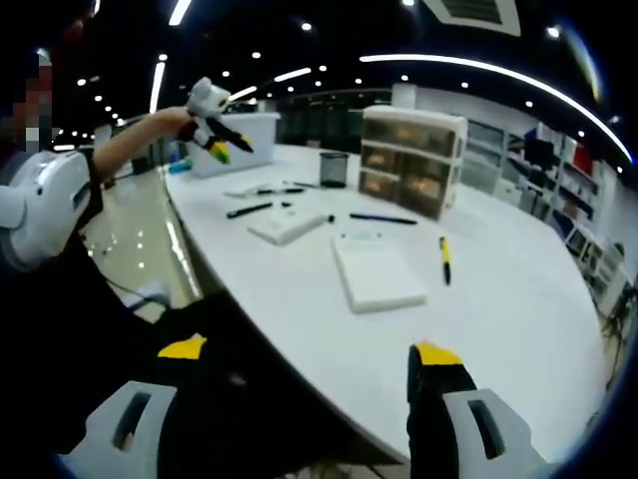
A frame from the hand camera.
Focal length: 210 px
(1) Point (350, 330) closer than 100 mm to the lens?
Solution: no
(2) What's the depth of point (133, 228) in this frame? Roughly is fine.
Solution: Maybe 2133 mm.
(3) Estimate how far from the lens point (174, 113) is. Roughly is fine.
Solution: Maybe 298 mm.
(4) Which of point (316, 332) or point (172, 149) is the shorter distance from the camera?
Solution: Point (316, 332) is closest.
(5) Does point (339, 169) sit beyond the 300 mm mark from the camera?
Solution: yes
